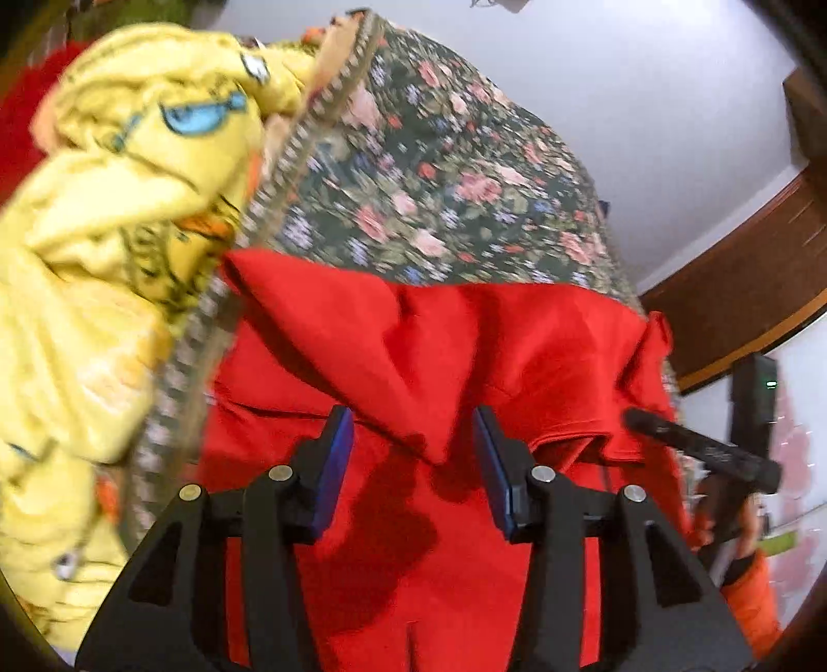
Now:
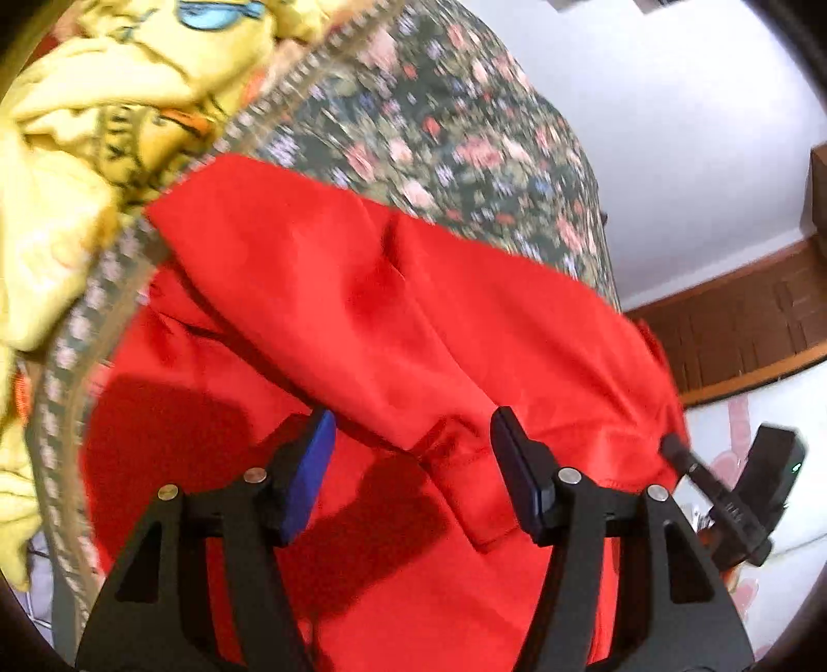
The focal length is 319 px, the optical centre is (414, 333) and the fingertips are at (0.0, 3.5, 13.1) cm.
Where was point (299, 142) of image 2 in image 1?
[312, 221]
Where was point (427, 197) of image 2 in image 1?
[439, 245]
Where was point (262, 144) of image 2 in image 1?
[279, 230]
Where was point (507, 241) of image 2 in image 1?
[519, 271]
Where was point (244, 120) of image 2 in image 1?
[256, 210]
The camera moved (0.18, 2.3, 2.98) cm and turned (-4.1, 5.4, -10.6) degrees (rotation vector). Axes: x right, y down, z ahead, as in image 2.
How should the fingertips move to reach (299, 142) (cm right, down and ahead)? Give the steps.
In image 1: (312, 221)
Lens distortion: too large to triangulate
Depth ~ 22.7 cm
Right of the camera ~ -10.0 cm
Down from the camera ~ -16.5 cm
From the fingertips = (right, down, depth) - fingertips = (-10.0, -16.5, 22.7) - (0.0, 3.5, 13.1) = (-10.0, -20.0, 9.6) cm
Would closing now pinch that exact spot? no
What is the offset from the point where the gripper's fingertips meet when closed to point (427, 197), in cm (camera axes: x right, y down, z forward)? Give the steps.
In image 1: (439, 245)
Lens distortion: too large to triangulate
Depth ~ 32.2 cm
Right of the camera ~ 1.4 cm
Down from the camera ~ -14.7 cm
From the fingertips = (right, down, depth) - fingertips = (1.4, -14.7, 32.2) - (0.0, 3.5, 13.1) = (1.4, -18.2, 19.1) cm
Would closing now pinch that exact spot? no
